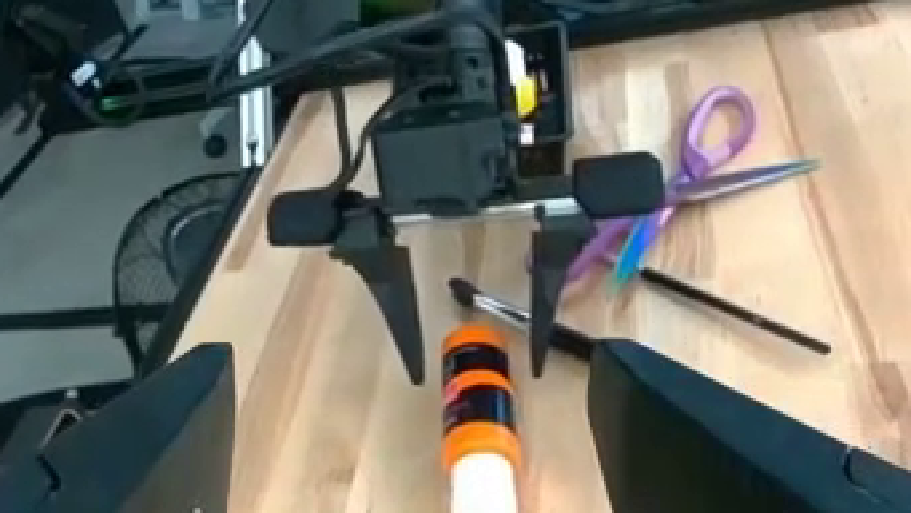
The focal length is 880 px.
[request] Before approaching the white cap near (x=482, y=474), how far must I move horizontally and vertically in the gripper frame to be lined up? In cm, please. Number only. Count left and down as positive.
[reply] (-4.3, 16.5)
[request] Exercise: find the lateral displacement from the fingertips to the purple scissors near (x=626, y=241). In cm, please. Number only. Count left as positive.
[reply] -14.0
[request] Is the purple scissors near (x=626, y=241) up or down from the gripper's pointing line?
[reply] down
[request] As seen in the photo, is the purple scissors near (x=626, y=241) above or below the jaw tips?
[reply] Above.
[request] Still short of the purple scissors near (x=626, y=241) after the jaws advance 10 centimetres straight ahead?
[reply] Yes.
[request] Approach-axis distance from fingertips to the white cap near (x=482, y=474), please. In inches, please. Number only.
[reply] 8.4
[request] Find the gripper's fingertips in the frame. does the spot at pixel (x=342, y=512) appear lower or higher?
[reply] Lower.
